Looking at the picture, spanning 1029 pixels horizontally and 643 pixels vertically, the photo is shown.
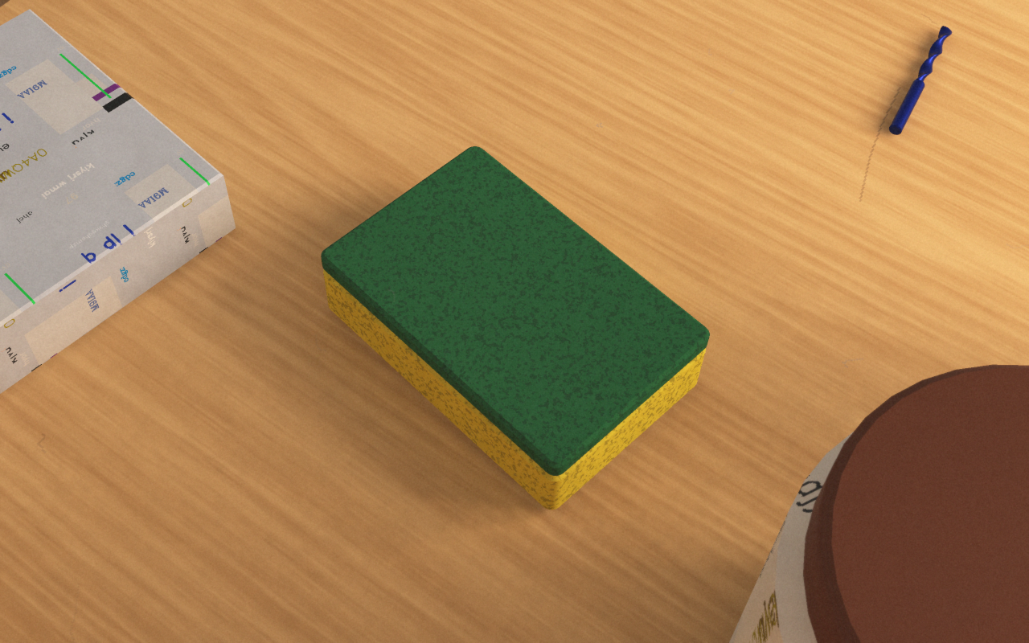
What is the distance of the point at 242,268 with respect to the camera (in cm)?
37.8

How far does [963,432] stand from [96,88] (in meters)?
0.27

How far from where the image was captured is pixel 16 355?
347mm

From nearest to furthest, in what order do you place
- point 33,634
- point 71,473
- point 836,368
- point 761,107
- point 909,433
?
point 909,433, point 33,634, point 71,473, point 836,368, point 761,107

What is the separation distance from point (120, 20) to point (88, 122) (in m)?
0.07

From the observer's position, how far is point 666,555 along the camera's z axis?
0.33 meters

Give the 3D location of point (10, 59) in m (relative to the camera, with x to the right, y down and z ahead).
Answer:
(-0.148, -0.077, 0.388)

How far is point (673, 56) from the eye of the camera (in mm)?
432

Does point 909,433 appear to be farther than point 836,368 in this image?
No

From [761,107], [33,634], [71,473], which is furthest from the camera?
[761,107]

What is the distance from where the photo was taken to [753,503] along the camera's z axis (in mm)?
341

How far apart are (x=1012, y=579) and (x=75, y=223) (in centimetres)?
25.2

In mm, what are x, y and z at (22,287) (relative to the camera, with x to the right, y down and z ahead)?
(-127, -9, 342)

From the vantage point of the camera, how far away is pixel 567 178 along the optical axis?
1.315 feet

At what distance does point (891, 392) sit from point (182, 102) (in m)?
0.23

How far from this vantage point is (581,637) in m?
0.32

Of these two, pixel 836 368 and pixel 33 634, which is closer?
pixel 33 634

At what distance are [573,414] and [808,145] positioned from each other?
0.14m

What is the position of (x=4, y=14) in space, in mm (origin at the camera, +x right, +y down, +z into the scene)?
(-167, -101, 433)

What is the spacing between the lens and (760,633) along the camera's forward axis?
247 millimetres

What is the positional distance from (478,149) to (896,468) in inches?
7.08

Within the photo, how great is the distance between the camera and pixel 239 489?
0.34 meters
